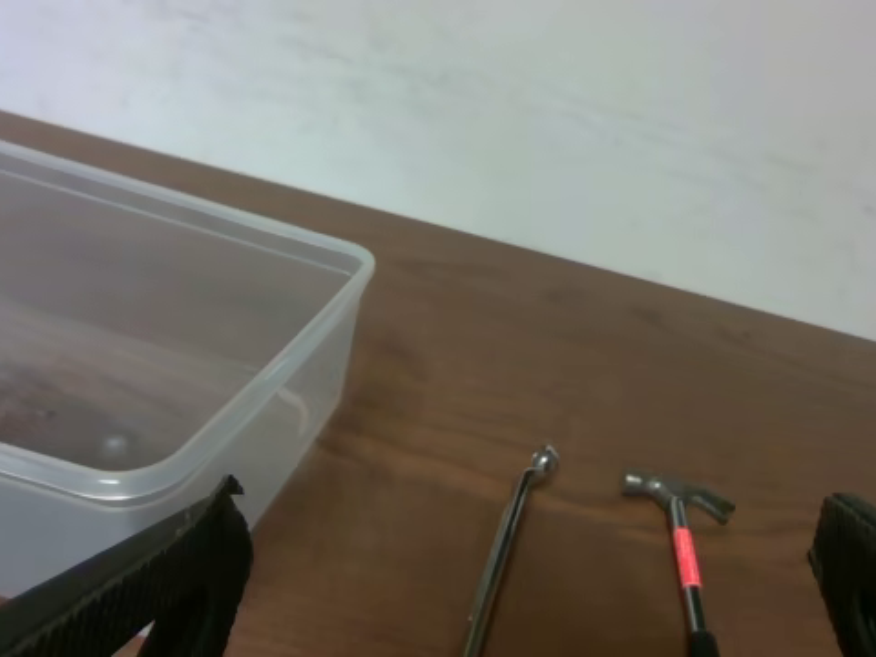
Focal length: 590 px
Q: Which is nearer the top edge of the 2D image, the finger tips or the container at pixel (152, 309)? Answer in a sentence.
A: The container at pixel (152, 309) is nearer the top of the 2D image than the finger tips.
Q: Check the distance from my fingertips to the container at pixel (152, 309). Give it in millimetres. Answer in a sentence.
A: From the fingertips, the distance to the container comes to 334 mm.
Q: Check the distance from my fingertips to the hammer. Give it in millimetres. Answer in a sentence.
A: From the fingertips, the distance to the hammer comes to 283 mm.
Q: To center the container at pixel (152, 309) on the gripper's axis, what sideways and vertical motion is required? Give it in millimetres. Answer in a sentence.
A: The in-plane displacement from the gripper axis to the container at pixel (152, 309) amounts to 220 mm to the left and 63 mm down.
